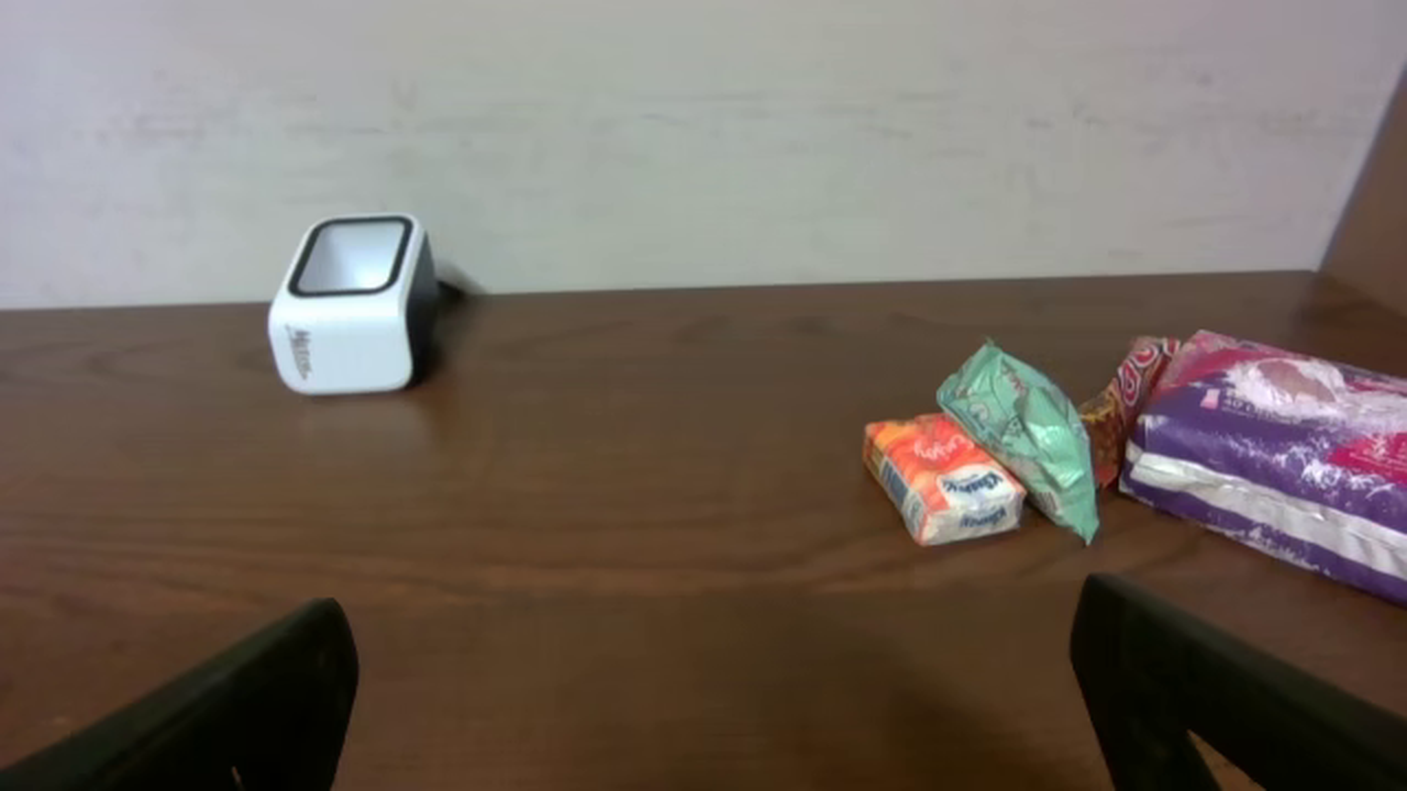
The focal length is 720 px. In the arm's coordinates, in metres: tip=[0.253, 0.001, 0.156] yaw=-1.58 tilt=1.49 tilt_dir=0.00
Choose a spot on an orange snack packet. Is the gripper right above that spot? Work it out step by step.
Orange snack packet: pixel (955, 493)
Where the gripper would land: below the image
Gap right in the image ≈ 0.117 m
Gap up in the image ≈ 0.210 m
Image right, in the arm's axes = (cos(yaw), sin(yaw)) = (cos(-1.58), sin(-1.58)) = (-0.009, -1.000)
Image up, in the arm's axes = (-sin(yaw), cos(yaw)) = (1.000, -0.009)
Move = gap right * image right + gap up * image up = 0.117 * (-0.009, -1.000) + 0.210 * (1.000, -0.009) = (0.209, -0.119) m
Goal = tip + move = (0.253, 0.001) + (0.209, -0.119) = (0.462, -0.118) m
Length of the move = sqrt(0.209^2 + (-0.119)^2) = 0.241 m
Lined up (within 0.02 m)? 0.241 >= 0.02, so no
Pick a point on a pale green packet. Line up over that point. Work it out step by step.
Pale green packet: pixel (999, 396)
Where the gripper would land: below the image
Gap right in the image ≈ 0.154 m
Gap up in the image ≈ 0.263 m
Image right, in the arm's axes = (cos(yaw), sin(yaw)) = (cos(-1.58), sin(-1.58)) = (-0.009, -1.000)
Image up, in the arm's axes = (-sin(yaw), cos(yaw)) = (1.000, -0.009)
Move = gap right * image right + gap up * image up = 0.154 * (-0.009, -1.000) + 0.263 * (1.000, -0.009) = (0.262, -0.156) m
Goal = tip + move = (0.253, 0.001) + (0.262, -0.156) = (0.515, -0.155) m
Length of the move = sqrt(0.262^2 + (-0.156)^2) = 0.305 m
Lined up before the move (within 0.02 m)? 0.305 >= 0.02, so no
